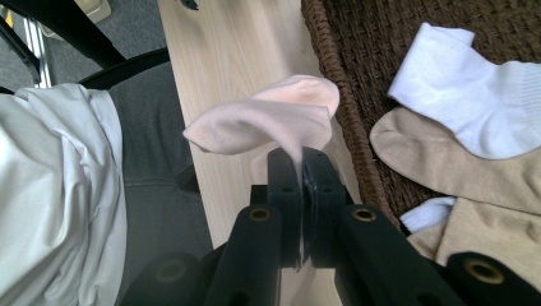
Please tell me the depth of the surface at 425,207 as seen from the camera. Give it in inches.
9.4 inches
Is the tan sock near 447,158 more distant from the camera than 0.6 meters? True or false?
false
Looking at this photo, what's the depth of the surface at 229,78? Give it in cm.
31.0 centimeters
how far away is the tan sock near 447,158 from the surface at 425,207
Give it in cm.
4.7 centimeters
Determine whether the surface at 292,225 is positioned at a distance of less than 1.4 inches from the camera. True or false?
false
